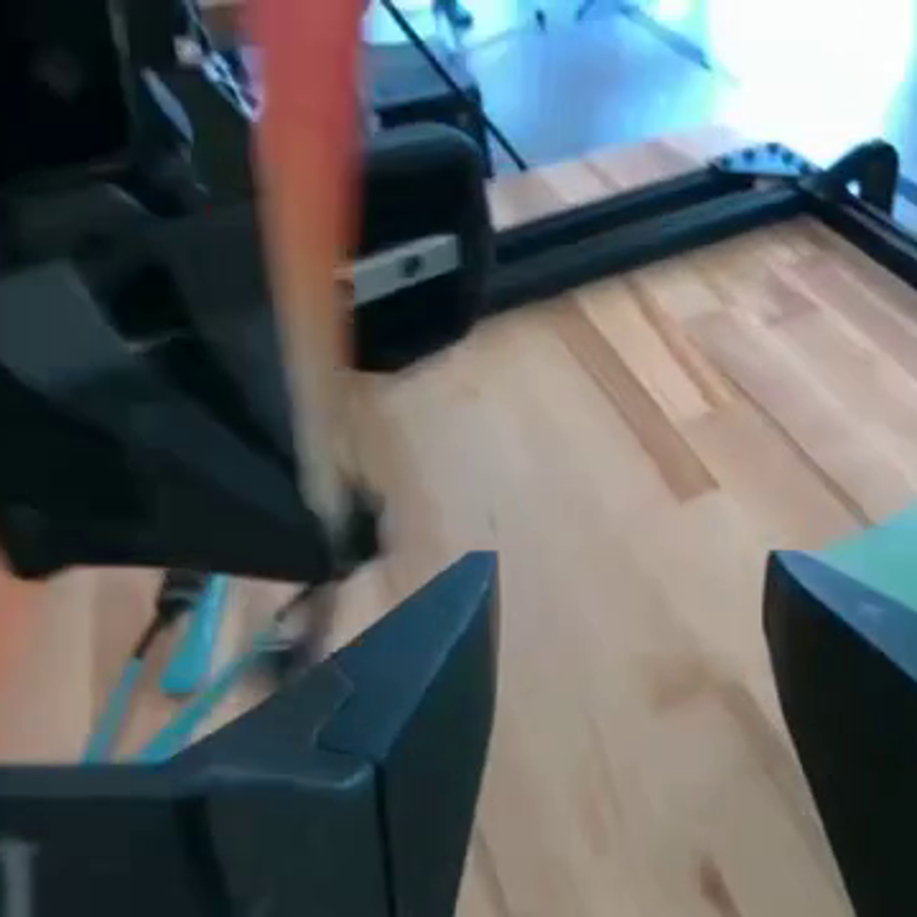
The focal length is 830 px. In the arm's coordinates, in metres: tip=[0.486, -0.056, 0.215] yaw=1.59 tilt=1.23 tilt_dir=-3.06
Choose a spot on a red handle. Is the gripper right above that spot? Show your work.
Red handle: at (299, 281)
Where the gripper would land: below the image
Offset right in the image ≈ -0.031 m
Offset up in the image ≈ 0.005 m
Image right, in the arm's axes = (cos(yaw), sin(yaw)) = (cos(1.59), sin(1.59)) = (-0.019, 1.000)
Image up, in the arm's axes = (-sin(yaw), cos(yaw)) = (-1.000, -0.019)
Move = offset right × image right + offset up × image up = -0.031 × (-0.019, 1.000) + 0.005 × (-1.000, -0.019) = (-0.004, -0.031) m
Target = tip + move = (0.486, -0.056) + (-0.004, -0.031) = (0.482, -0.087) m
Length of the move = √((-0.004)² + (-0.031)²) = 0.031 m
Lined up (within 0.02 m)? 0.031 ≥ 0.02, so no
